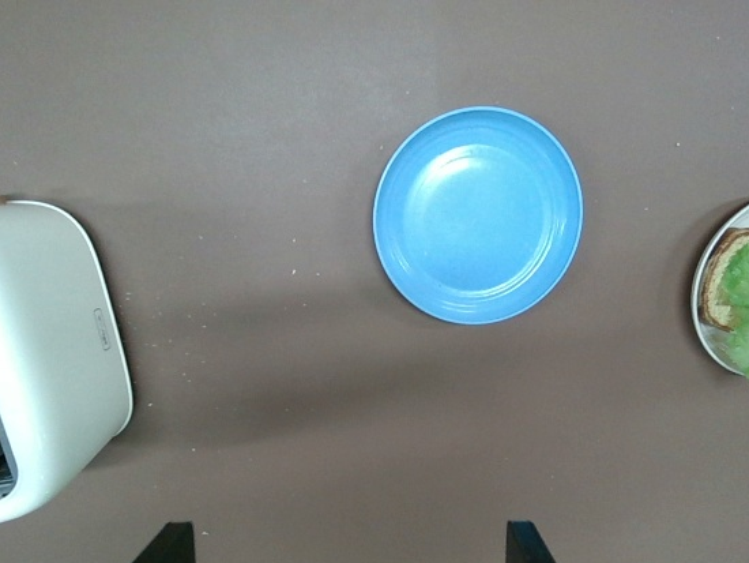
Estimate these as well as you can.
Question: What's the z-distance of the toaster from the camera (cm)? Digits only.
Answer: 37

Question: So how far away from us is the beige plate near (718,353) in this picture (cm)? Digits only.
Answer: 55

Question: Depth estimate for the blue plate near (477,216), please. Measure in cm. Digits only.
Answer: 50

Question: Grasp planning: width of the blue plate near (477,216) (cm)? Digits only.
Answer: 20

